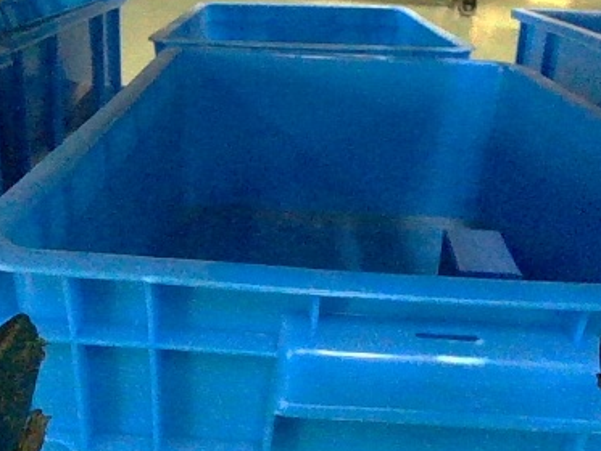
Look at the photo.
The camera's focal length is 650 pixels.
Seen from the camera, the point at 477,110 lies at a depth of 59.9 cm.
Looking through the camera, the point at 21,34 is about 60.8 cm away.
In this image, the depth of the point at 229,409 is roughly 22.4 cm.
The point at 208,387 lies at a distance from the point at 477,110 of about 45.4 cm.
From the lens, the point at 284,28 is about 99.8 cm away.
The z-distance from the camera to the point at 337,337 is 20.3 cm.
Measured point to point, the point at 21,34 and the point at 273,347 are 52.8 cm apart.
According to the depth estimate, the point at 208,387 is 22.0 cm from the camera.
